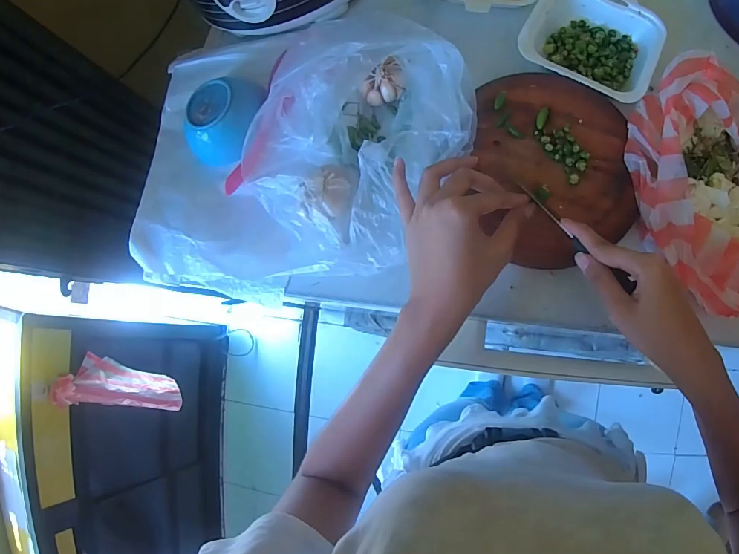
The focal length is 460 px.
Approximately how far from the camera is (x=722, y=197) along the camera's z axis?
0.314 meters

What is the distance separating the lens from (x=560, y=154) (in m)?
0.363

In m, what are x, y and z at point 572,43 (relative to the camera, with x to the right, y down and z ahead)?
(0.191, -0.243, 0.389)

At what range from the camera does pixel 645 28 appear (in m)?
0.362

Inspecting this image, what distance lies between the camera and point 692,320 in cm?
27.1

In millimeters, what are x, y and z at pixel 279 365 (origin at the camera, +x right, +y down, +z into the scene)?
(-298, 279, 1454)

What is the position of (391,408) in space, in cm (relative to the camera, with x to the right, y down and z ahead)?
(1.6, 10.7, 36.4)

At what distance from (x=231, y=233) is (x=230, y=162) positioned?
7.3 cm

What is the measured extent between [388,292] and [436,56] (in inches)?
8.63

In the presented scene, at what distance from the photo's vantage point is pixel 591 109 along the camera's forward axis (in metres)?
0.369

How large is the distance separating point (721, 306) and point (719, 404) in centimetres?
10.1

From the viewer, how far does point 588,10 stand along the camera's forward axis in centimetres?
39.2

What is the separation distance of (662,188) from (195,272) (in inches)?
17.39

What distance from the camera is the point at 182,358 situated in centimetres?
134.9

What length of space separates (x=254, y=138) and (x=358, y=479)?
13.19 inches

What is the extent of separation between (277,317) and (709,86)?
4.268 ft

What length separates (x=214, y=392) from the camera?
1366 millimetres

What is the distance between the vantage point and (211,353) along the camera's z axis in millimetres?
1384
